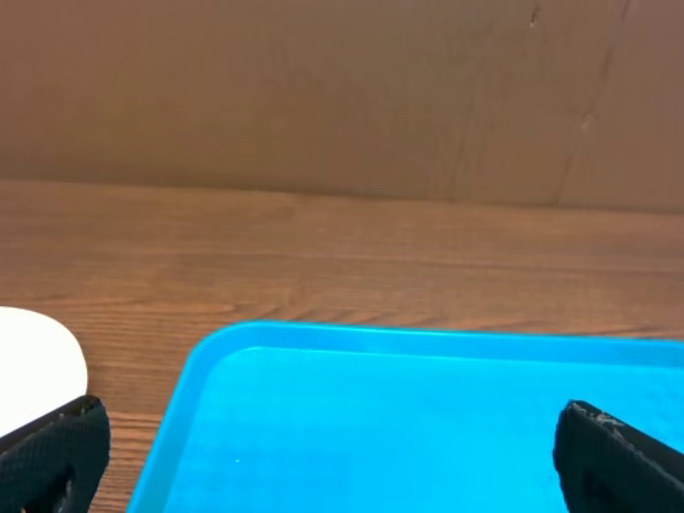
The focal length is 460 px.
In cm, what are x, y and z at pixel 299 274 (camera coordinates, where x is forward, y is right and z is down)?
(45.0, -4.1, 1.7)

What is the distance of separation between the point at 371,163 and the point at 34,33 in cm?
42.6

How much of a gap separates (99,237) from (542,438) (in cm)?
45.3

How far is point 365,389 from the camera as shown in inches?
12.66

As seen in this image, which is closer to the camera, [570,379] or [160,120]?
[570,379]

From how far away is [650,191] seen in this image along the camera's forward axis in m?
0.62

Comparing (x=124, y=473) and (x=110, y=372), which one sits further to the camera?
(x=110, y=372)

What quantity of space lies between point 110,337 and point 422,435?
0.24 m

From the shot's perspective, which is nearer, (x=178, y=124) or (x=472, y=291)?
(x=472, y=291)

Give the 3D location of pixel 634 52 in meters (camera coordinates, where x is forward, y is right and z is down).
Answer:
(0.524, 0.330, -0.231)

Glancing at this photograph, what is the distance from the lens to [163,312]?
0.39 m

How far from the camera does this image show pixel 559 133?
0.58m

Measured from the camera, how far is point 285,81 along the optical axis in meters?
0.55

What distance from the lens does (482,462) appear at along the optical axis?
10.88 inches

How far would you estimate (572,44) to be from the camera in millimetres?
519

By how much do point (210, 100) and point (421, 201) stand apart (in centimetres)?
29.7

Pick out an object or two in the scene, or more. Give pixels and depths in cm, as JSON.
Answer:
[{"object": "tray", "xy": [445, 413], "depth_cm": 30.7}]

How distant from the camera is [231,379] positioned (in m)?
0.32
